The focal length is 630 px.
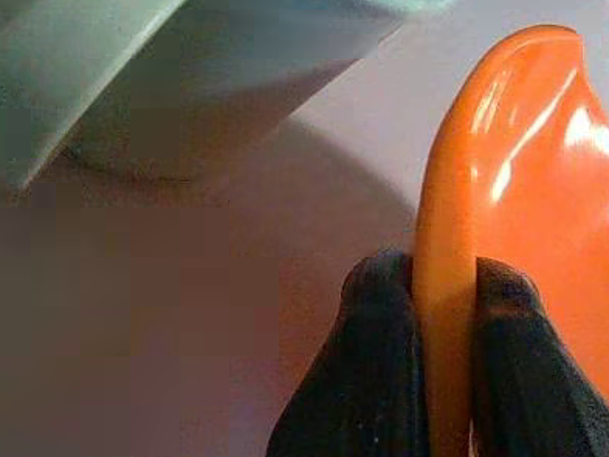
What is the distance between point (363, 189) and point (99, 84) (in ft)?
0.386

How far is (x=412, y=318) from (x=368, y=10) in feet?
0.173

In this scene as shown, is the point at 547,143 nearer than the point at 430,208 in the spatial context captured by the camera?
No

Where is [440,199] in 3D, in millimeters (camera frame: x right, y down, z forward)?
(19, -4, 86)

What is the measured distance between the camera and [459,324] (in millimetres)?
76

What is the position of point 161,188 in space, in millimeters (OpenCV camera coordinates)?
(-33, -9, 152)

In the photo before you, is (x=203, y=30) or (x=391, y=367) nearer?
(x=391, y=367)

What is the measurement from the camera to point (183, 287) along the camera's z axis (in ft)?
0.477

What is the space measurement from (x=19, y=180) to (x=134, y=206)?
0.048 m

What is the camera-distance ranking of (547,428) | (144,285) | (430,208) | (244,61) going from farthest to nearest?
(144,285)
(244,61)
(430,208)
(547,428)

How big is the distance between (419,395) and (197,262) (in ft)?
0.305

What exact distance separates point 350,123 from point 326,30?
0.329ft

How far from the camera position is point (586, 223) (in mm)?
195

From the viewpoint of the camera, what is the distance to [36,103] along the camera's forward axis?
8.9 centimetres

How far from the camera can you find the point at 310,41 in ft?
0.349

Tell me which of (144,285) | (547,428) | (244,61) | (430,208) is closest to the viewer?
(547,428)

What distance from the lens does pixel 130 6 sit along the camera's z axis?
0.285ft

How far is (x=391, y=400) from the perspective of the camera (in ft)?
0.207

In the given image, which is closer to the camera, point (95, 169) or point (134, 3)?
point (134, 3)

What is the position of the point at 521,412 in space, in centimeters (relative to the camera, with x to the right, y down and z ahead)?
(2.2, 1.9, 6.1)

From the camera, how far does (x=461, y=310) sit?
7.7 cm

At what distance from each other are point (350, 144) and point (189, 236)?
70 mm

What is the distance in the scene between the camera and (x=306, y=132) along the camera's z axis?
0.189 m
